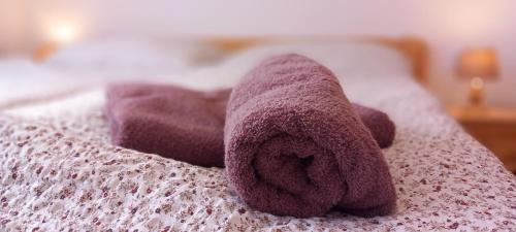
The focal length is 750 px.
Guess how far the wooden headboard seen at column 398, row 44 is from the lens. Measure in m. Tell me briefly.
Its depth is about 3.21 metres.

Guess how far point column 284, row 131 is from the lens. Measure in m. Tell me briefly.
Its depth is about 1.64 metres.

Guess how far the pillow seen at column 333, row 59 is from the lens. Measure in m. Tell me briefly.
Its depth is about 2.89 metres.

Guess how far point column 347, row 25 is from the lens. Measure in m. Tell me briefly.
Its depth is about 3.29 metres.

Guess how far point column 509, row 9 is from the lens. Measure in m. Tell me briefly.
Its depth is about 3.08 metres.

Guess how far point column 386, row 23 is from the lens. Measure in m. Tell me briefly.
Its depth is about 3.24 metres.

